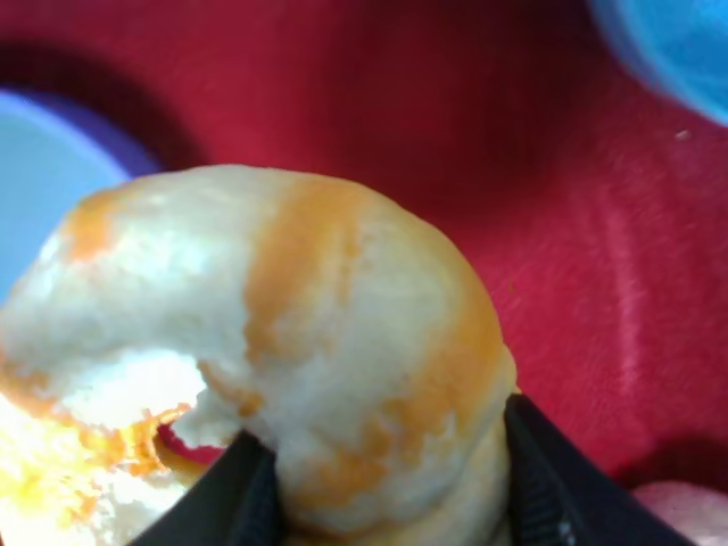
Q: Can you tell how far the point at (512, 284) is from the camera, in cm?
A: 27.3 cm
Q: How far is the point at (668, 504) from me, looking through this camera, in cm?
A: 26.6 cm
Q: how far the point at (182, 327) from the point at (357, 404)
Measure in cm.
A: 2.5 cm
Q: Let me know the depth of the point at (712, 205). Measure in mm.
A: 259 mm
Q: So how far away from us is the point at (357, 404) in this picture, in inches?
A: 3.5 in
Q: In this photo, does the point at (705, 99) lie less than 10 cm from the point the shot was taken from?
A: no
